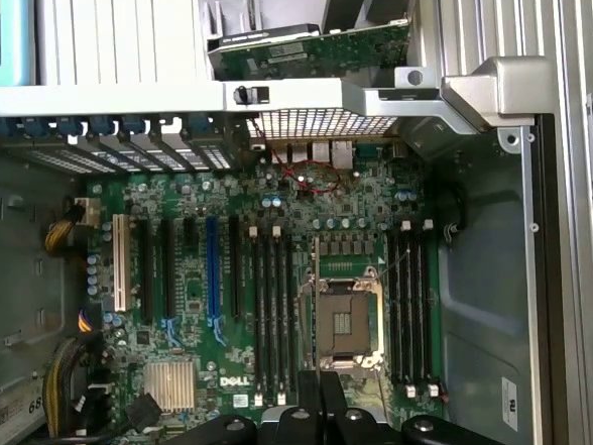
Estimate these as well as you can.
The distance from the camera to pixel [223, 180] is 36.6 centimetres.
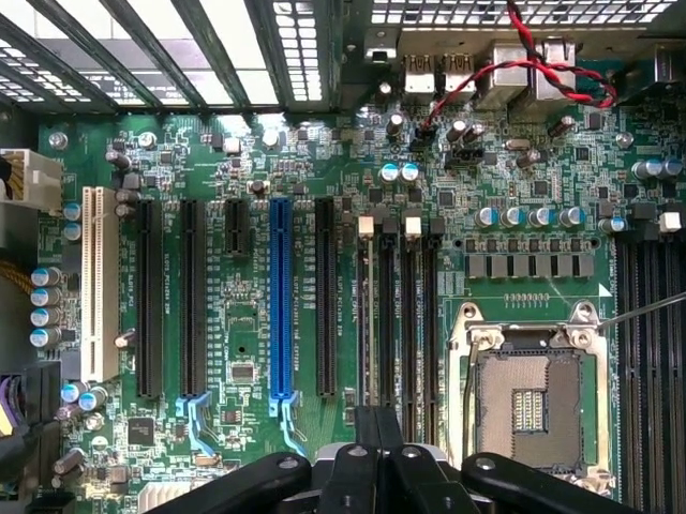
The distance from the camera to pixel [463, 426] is 19.6 centimetres.
